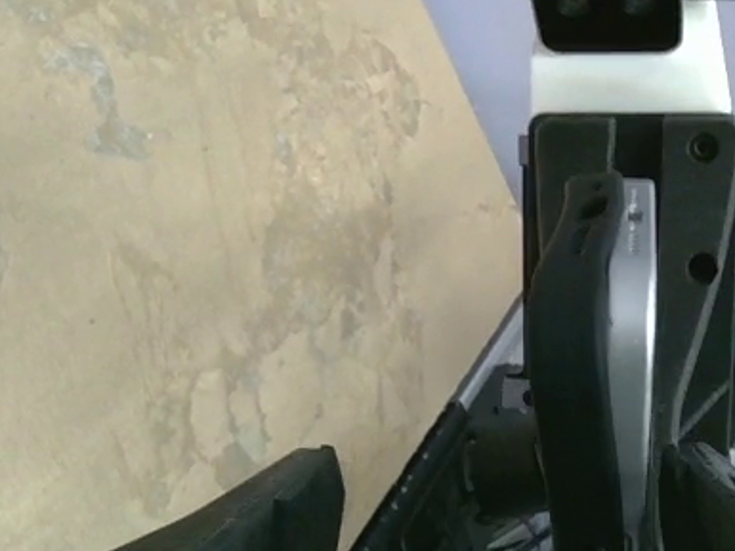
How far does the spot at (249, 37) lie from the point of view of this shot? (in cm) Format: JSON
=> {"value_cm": 51.4}
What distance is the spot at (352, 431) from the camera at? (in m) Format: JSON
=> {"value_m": 0.497}
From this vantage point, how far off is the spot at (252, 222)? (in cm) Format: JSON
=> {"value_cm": 47.9}
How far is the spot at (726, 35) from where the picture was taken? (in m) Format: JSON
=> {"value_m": 0.608}
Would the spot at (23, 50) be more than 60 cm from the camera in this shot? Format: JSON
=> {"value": false}
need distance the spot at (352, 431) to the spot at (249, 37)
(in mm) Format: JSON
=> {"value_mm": 240}
